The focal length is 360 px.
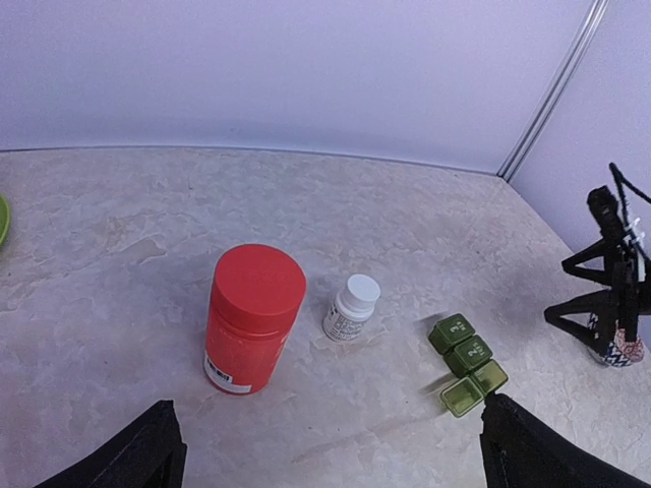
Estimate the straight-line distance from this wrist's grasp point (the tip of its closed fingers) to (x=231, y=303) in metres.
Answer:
0.098

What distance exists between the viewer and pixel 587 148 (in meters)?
0.654

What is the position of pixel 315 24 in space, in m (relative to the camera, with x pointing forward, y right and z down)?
(0.431, -0.015, -0.302)

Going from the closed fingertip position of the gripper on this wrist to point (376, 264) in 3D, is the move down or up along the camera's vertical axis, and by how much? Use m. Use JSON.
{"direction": "up", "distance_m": 0.028}

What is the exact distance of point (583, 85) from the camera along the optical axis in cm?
63.6

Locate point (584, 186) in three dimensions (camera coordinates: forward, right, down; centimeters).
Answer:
(67.3, 59.3, -13.4)

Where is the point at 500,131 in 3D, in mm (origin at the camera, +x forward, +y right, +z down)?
(737, 403, -261)

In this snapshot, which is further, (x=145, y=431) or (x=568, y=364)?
(x=568, y=364)

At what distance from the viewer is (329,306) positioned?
0.336 metres

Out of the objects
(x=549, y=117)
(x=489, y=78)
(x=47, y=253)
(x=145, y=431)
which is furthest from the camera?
(x=549, y=117)

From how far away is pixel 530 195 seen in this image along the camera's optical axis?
80.9cm

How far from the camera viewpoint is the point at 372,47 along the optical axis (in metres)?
0.487

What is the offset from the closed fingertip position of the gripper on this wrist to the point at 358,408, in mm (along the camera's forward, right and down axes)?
(171, 24, 79)

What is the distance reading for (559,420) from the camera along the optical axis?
307 mm

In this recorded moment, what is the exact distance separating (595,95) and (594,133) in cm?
9.3

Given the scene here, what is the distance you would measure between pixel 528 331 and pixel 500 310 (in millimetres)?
48

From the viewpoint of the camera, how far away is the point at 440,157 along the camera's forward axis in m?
0.721

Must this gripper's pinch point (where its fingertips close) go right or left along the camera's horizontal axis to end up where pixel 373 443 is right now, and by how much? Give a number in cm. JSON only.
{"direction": "right", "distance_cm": 3.5}

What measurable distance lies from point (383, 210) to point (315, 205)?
0.339ft

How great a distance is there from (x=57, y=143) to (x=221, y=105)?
24.8 centimetres

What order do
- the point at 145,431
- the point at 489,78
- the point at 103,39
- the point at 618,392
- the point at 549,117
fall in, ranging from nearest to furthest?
the point at 145,431 → the point at 103,39 → the point at 618,392 → the point at 489,78 → the point at 549,117

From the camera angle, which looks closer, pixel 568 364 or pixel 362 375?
pixel 362 375

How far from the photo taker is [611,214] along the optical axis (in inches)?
10.17

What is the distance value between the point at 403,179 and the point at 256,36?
327mm

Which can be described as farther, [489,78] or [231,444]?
[489,78]

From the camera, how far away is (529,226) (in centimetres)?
64.7

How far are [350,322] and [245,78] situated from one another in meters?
0.361
